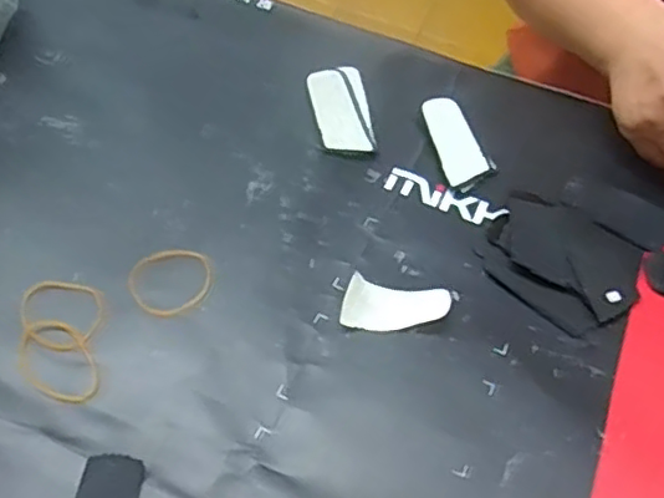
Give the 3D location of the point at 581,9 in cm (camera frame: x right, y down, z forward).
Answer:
(17.0, -16.3, 48.4)

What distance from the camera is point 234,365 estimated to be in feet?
1.196

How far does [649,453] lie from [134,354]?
0.868 feet

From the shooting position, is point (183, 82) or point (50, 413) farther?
point (183, 82)

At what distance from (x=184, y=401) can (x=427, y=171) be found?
0.204 metres

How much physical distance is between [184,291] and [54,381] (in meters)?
0.079

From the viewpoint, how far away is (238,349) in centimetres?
37.0

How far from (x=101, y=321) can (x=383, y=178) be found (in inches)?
7.36

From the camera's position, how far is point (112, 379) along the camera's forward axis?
35.6cm

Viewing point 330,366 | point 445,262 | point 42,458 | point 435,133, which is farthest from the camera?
point 435,133

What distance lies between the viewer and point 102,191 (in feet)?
1.381

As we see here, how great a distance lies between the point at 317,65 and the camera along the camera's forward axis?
18.86 inches

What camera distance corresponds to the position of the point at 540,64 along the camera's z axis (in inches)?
24.28

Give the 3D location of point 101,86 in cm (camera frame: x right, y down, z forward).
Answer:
(-15.1, -10.6, 46.5)

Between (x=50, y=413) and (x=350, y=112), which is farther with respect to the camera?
(x=350, y=112)

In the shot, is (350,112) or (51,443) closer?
(51,443)

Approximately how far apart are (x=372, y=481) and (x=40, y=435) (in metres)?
0.161

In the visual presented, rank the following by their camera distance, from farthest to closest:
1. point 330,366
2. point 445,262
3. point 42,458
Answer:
point 445,262, point 330,366, point 42,458

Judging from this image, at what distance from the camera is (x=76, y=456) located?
1.107 ft

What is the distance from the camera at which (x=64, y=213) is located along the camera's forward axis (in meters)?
0.409

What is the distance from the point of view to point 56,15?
1.629 ft

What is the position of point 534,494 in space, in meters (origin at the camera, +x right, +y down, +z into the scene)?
(0.097, 0.118, 0.340)

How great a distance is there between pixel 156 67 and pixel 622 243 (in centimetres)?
32.0
